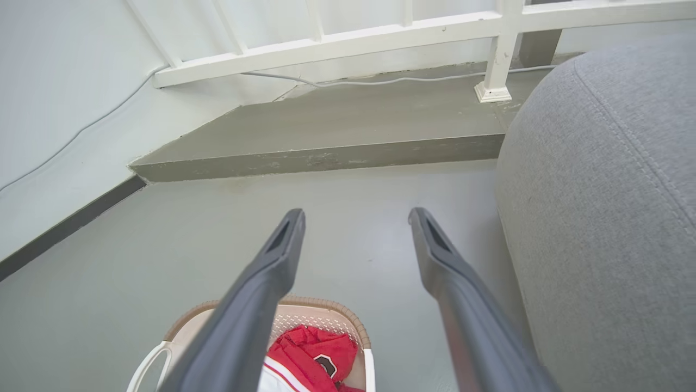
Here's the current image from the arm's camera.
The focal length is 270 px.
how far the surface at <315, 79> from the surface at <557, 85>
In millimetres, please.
743
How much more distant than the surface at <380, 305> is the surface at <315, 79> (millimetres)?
423
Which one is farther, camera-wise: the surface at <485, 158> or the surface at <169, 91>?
surface at <169, 91>
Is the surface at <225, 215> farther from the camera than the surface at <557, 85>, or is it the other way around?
surface at <225, 215>
